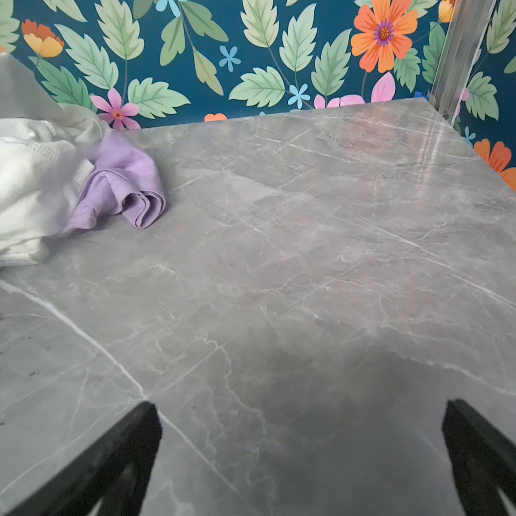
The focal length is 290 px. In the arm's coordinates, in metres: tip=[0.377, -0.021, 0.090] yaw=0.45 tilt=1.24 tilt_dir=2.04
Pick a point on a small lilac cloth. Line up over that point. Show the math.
Small lilac cloth: pixel (122, 188)
Where the gripper would land: (304, 464)
Gap right in the image ≈ -0.153 m
Gap up in the image ≈ 0.182 m
Image right, in the arm's axes = (cos(yaw), sin(yaw)) = (cos(0.45), sin(0.45)) = (0.900, 0.435)
Image up, in the arm's axes = (-sin(yaw), cos(yaw)) = (-0.435, 0.900)
Move = gap right × image right + gap up × image up = -0.153 × (0.900, 0.435) + 0.182 × (-0.435, 0.900) = (-0.217, 0.097) m
Goal = tip + move = (0.377, -0.021) + (-0.217, 0.097) = (0.160, 0.076) m
Distance to move = √((-0.217)² + 0.097²) = 0.238 m
Lined up before the move (within 0.02 m)? 0.238 ≥ 0.02, so no
